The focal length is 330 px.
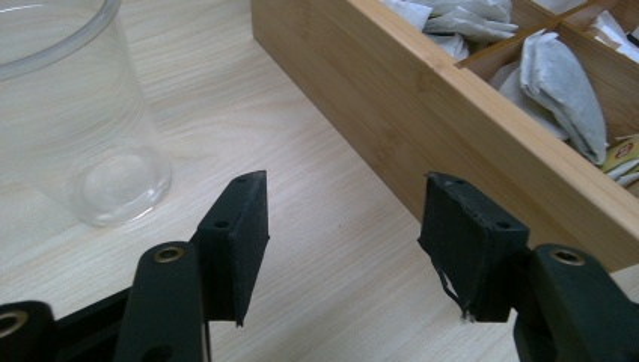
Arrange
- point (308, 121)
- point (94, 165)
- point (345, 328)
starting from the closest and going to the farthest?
point (94, 165) → point (345, 328) → point (308, 121)

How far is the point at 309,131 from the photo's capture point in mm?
195

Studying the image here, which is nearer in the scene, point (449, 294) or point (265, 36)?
point (449, 294)

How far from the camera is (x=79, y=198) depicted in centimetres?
12.9

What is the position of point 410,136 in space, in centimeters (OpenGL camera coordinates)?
(4.1, 1.9, -14.5)

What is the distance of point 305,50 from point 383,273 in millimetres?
129

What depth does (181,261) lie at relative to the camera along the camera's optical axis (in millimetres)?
63

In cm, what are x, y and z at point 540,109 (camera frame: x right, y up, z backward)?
(8.5, 2.7, -12.3)

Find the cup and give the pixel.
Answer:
[71, 113]

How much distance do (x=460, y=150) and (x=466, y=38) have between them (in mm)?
67

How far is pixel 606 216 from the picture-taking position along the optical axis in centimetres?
9.2

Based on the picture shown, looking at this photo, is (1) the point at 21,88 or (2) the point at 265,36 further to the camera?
(2) the point at 265,36

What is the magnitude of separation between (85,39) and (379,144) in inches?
4.95

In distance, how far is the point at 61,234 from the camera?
0.147 meters

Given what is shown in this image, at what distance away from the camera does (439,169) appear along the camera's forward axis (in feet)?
0.458

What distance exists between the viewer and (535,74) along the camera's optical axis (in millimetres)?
118

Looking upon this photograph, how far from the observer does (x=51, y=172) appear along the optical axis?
11.1 cm

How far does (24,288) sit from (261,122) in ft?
0.435
